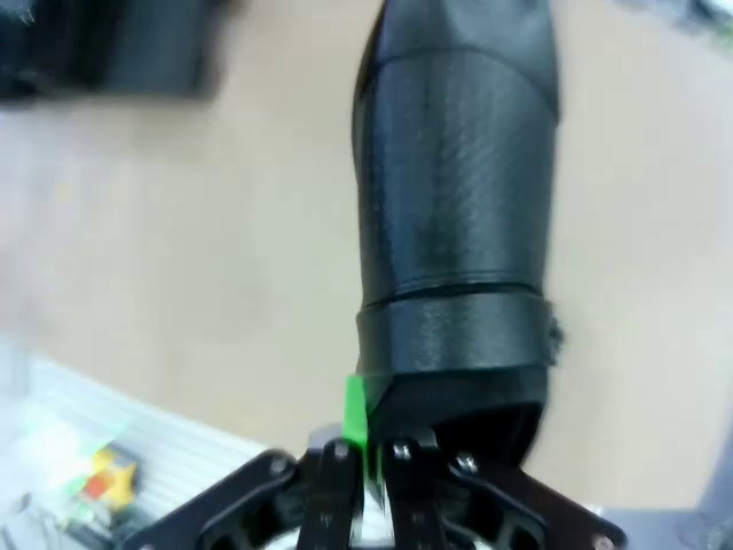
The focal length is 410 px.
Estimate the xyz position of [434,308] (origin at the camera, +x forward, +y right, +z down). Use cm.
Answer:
(11.0, 1.8, 0.6)

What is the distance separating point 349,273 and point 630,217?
30.1 cm

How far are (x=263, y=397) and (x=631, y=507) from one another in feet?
1.507

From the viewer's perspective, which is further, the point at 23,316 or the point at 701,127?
the point at 23,316

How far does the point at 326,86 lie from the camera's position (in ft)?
1.321

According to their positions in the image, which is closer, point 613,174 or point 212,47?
point 613,174

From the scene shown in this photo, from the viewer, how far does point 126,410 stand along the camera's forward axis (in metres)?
0.605

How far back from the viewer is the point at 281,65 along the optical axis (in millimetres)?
407

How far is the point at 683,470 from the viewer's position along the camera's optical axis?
37.0 cm

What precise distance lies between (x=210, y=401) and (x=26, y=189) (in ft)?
1.393

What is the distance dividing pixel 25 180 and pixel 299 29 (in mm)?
454

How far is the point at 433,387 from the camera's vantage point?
109 mm

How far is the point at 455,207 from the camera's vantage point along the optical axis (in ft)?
0.377

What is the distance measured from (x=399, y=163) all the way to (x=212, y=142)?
1.202 ft

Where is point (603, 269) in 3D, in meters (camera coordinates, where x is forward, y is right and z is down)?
(0.378, 0.242, -0.015)

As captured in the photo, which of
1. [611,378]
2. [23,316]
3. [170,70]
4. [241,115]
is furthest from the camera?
[23,316]

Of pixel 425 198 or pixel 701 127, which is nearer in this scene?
pixel 425 198

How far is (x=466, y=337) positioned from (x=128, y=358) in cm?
46.6

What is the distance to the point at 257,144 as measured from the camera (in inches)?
16.28

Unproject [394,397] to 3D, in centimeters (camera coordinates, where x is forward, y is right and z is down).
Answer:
(11.1, 0.8, 3.1)

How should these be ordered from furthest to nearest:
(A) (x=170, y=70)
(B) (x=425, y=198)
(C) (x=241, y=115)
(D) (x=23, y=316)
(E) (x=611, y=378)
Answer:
(D) (x=23, y=316), (C) (x=241, y=115), (E) (x=611, y=378), (A) (x=170, y=70), (B) (x=425, y=198)

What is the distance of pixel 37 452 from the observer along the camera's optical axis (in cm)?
52.2

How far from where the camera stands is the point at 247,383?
425 millimetres
